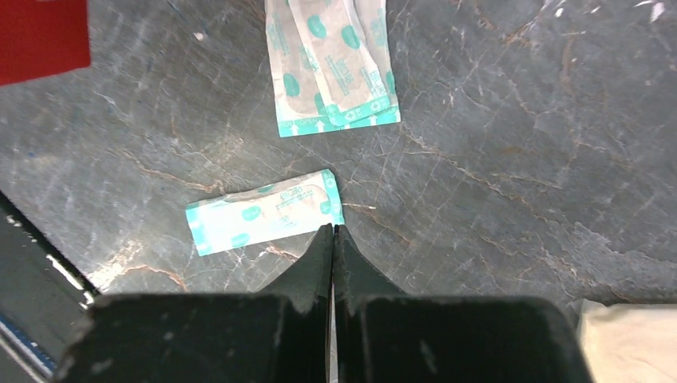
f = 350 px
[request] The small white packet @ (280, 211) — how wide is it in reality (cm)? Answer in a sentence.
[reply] The real width of the small white packet @ (280, 211) is roughly 3.0 centimetres.
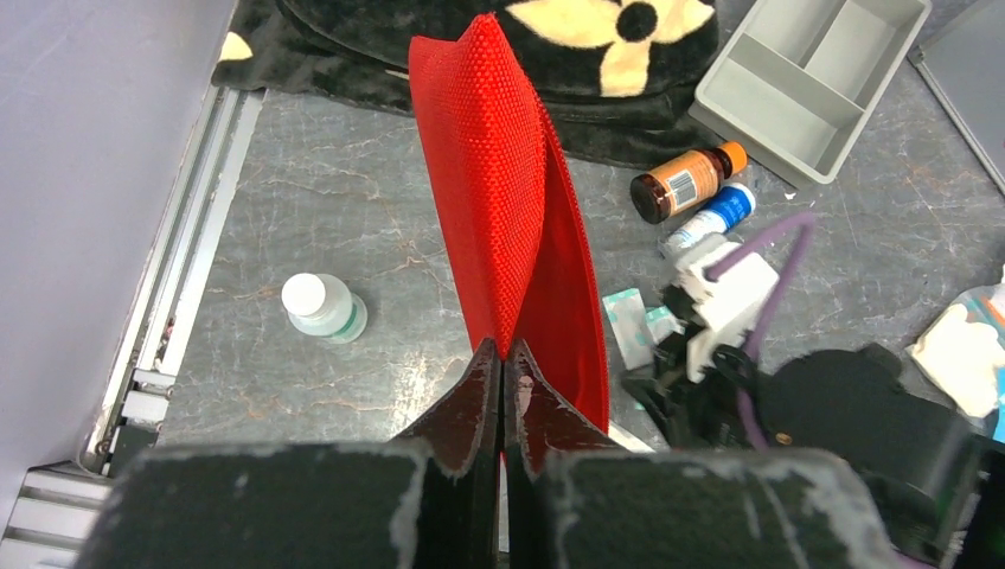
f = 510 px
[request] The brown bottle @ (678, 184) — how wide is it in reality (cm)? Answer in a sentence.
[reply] The real width of the brown bottle @ (678, 184) is roughly 4.2 centimetres.
